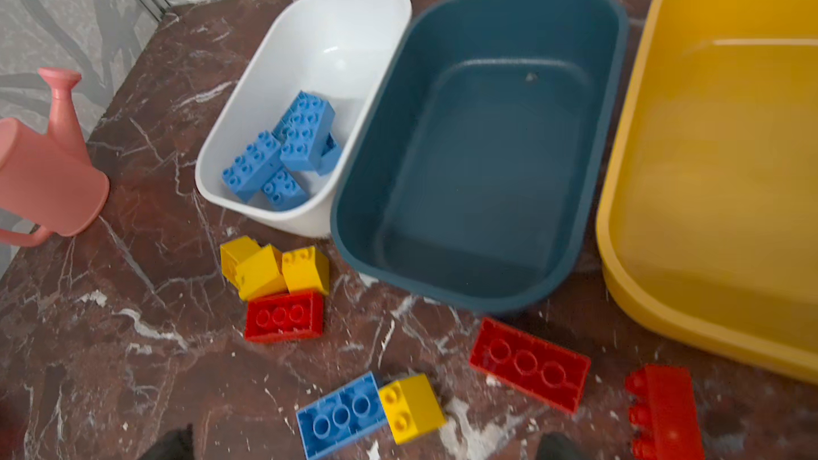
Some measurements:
[request] If a laser pointer's dot moved from the blue brick at (257,163) to the yellow oblong brick at (409,400) on a screen displaying this picture, would it travel right or left?
[reply] right
[request] Viewed from the camera, which direction does the yellow oblong brick at (409,400) move if it trades places with the blue brick at (257,163): right or left?
[reply] left
